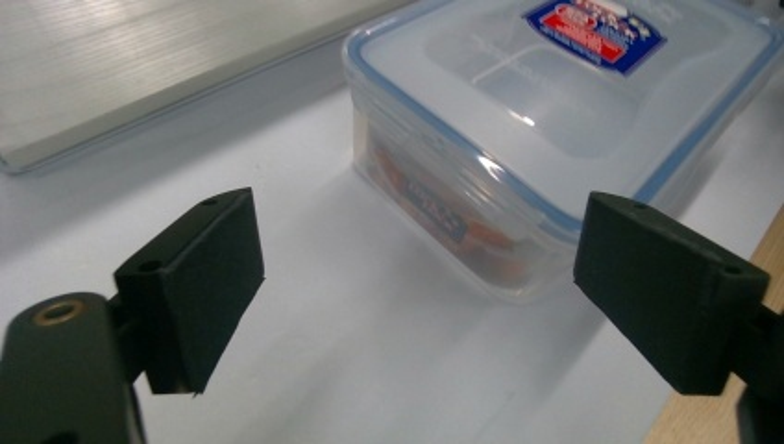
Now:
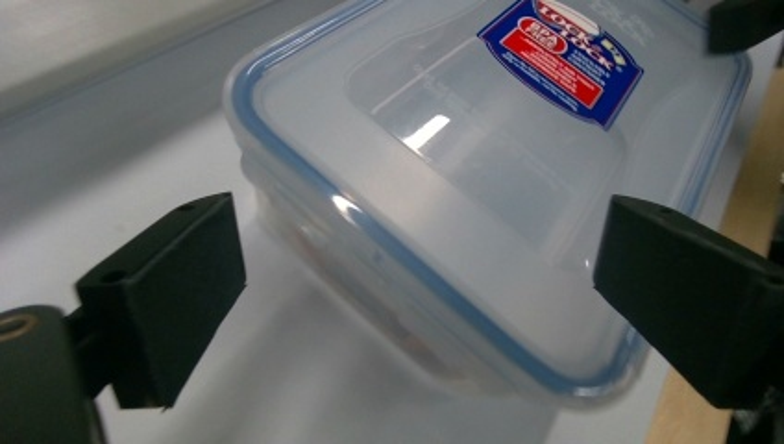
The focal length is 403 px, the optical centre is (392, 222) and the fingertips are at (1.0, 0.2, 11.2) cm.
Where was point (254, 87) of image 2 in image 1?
[361, 48]
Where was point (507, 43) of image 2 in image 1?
[546, 21]
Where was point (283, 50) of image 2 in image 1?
[383, 26]
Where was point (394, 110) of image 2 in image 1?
[455, 60]
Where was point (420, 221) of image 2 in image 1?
[470, 125]
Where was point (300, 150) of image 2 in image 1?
[389, 80]
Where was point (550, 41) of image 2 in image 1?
[581, 20]
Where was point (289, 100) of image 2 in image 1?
[385, 56]
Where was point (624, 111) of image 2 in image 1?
[644, 66]
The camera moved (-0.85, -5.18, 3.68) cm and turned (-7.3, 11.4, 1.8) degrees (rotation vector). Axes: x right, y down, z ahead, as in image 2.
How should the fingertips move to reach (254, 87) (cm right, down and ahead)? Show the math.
Same point in image 1: (361, 48)
Lens distortion: small
Corrected for the turn = (361, 48) rotated by (7.3, -11.4, -1.8) degrees = (266, -23)
Shift in y = -23 - 87 = -110 px
Pixels from centre = -23 - 222 = -245 px
Depth = (focal length * move down - pixels from centre * move ahead) / shift = (403 * (-5.18) - (-245) * 3.68) / (-110) = (-2087.54 - (-901.6)) / (-110) = -1185.94 / (-110) = 10.8 cm
Right of the camera = (x - centre x) * depth / focal length = (254 - 392) * 10.8 / 403 = -3.7 cm
Down from the camera = (y - centre y) * depth / focal length = (87 - 222) * 10.8 / 403 = -3.6 cm
Offset = (right, down, depth) - fingertips = (-3.7, -3.6, 10.8) - (1.0, 0.2, 11.2) = (-4.7, -3.8, -0.4) cm
Is that point where the fingertips would close? no
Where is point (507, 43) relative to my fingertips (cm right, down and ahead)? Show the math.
Same point in image 1: (546, 21)
Lens distortion: small
Corrected for the turn = (546, 21) rotated by (7.3, -11.4, -1.8) degrees = (460, -38)
Shift in y = -38 - 43 = -81 px
Pixels from centre = -38 - 222 = -260 px
Depth = (focal length * move down - pixels from centre * move ahead) / shift = (403 * (-5.18) - (-260) * 3.68) / (-81) = (-2087.54 - (-956.8)) / (-81) = -1130.74 / (-81) = 14.0 cm
Right of the camera = (x - centre x) * depth / focal length = (507 - 392) * 14.0 / 403 = 4.0 cm
Down from the camera = (y - centre y) * depth / focal length = (43 - 222) * 14.0 / 403 = -6.2 cm
Offset = (right, down, depth) - fingertips = (4.0, -6.2, 14.0) - (1.0, 0.2, 11.2) = (3.0, -6.4, 2.8) cm
Is that point where the fingertips would close? no
